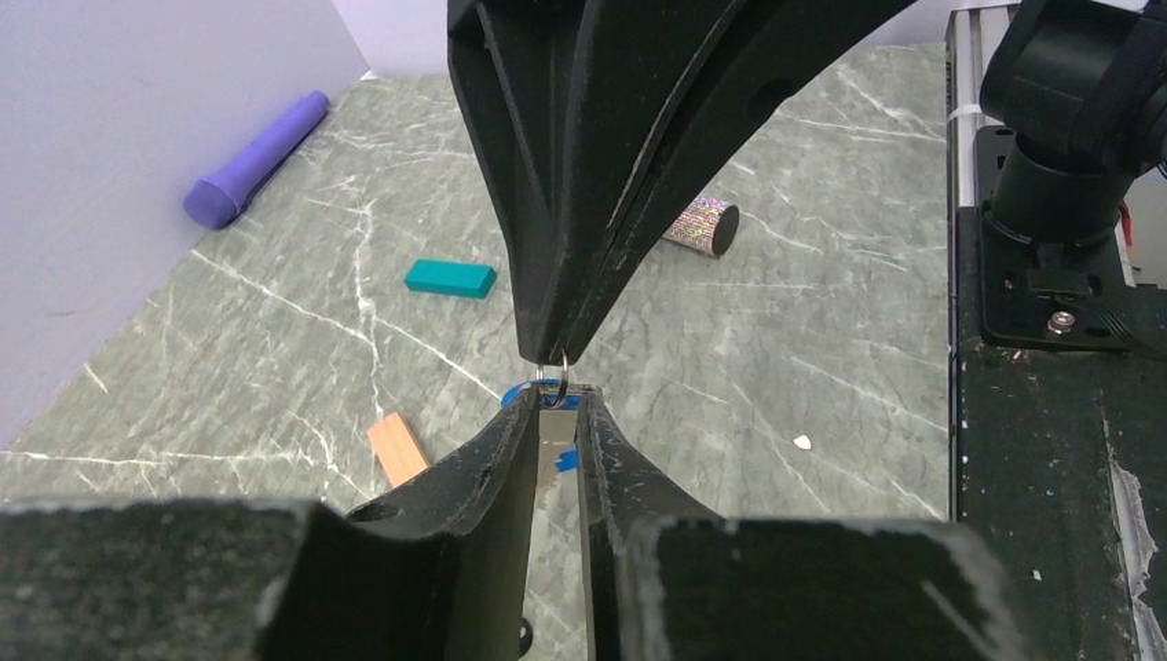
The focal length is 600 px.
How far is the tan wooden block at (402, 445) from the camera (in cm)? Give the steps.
Physical span ≈ 2.8 cm
Opposite edges: (377, 458), (416, 438)
Span in the image = √((416 − 377)² + (458 − 438)²) = 44 px
Depth = focal length × physical span / span in the image = 600 × 2.8 / 44 = 38.2 cm
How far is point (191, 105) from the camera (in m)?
0.622
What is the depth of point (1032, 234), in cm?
35.6
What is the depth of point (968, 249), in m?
0.382
